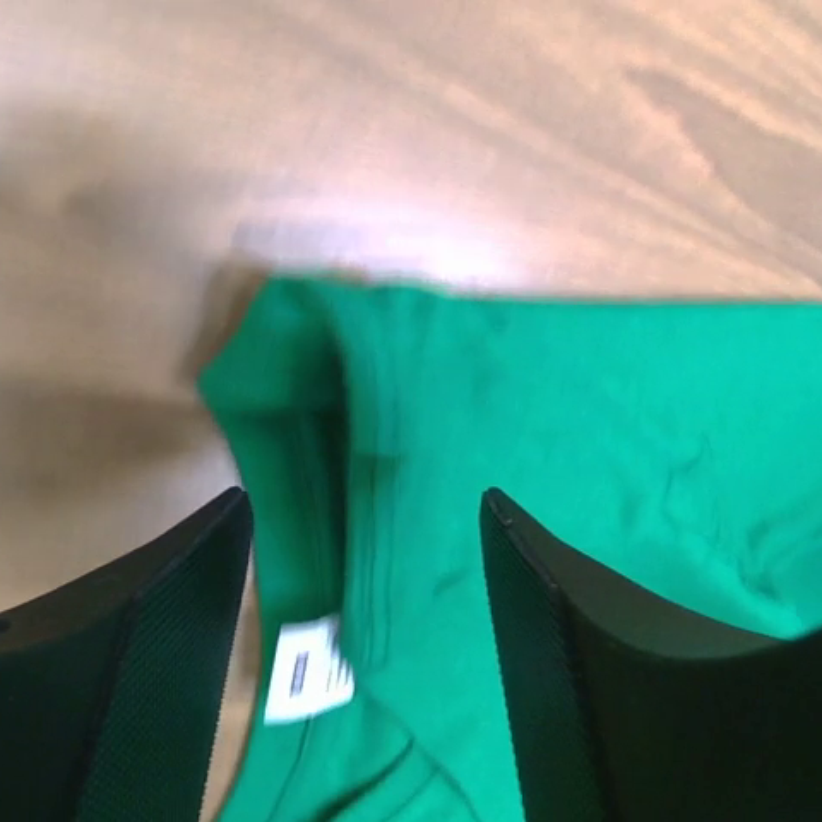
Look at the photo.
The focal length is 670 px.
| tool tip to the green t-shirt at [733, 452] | 184 millimeters |
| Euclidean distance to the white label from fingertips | 69 millimeters |
